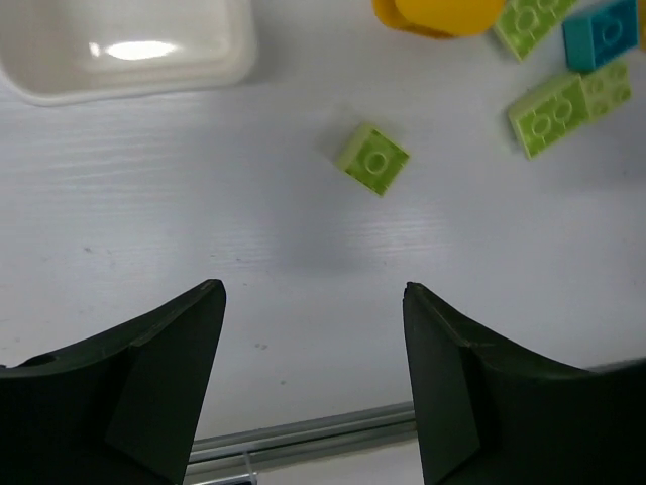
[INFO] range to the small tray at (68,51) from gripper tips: 16.9 centimeters
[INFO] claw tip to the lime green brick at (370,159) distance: 11.3 centimeters
